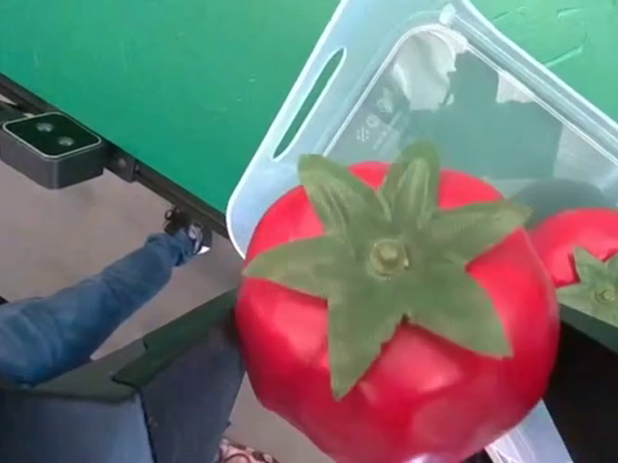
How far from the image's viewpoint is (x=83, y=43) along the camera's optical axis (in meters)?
0.291

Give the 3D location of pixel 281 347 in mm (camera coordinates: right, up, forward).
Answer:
(-5, -22, 78)

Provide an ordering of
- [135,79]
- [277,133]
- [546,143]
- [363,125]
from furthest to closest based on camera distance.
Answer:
[135,79]
[363,125]
[546,143]
[277,133]

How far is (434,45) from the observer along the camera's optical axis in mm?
209

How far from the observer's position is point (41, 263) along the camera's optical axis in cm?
175.8

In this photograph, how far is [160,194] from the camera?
1.079 feet

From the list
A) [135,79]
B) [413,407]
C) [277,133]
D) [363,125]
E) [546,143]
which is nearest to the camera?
[413,407]

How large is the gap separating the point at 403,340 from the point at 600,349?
3.8cm

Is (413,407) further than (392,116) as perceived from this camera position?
No

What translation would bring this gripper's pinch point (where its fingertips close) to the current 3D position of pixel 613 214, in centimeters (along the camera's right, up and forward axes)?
(11.2, 2.7, 6.2)

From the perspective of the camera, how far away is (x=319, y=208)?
0.272ft

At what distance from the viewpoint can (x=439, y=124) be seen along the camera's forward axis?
0.727 ft

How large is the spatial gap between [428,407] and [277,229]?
0.145 ft

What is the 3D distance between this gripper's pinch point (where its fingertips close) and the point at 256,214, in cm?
11.2

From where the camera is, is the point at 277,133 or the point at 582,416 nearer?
the point at 582,416

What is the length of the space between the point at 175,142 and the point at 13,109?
0.419 ft

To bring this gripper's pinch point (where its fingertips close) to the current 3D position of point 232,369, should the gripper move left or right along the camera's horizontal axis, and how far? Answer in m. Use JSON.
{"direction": "left", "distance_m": 0.038}

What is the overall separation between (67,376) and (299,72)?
0.697 feet

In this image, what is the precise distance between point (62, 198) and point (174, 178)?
1465 mm

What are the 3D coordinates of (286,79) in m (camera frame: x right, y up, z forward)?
(-0.012, 0.089, 0.247)

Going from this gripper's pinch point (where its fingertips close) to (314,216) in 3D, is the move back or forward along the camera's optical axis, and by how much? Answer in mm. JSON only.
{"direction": "back", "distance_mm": 23}

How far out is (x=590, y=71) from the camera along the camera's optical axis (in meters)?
0.187

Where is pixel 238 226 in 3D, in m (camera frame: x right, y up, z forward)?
(-0.032, 0.002, 0.197)

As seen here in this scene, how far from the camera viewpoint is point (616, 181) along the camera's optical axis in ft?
0.651

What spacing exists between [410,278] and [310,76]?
0.114 m

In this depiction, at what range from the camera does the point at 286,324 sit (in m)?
0.078

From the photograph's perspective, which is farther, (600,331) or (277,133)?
(277,133)
